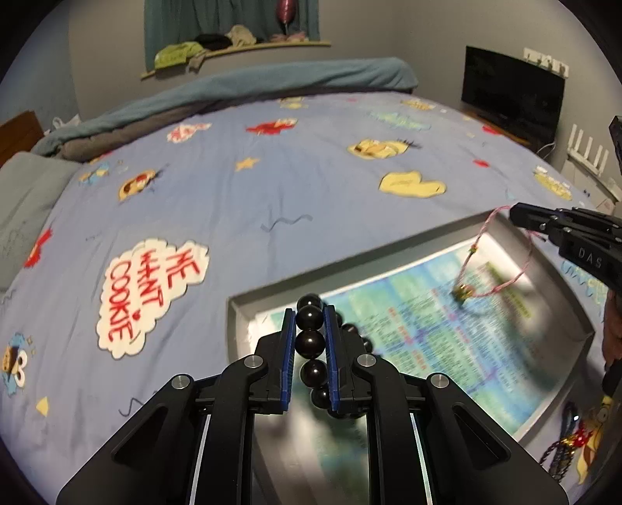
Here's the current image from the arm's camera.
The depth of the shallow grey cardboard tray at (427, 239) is 0.203 meters.
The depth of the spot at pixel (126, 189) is 0.378 meters.
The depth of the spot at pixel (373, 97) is 0.765 meters.
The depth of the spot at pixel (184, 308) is 0.197 meters.
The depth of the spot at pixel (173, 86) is 1.330 meters.
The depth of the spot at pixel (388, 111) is 0.607 meters.
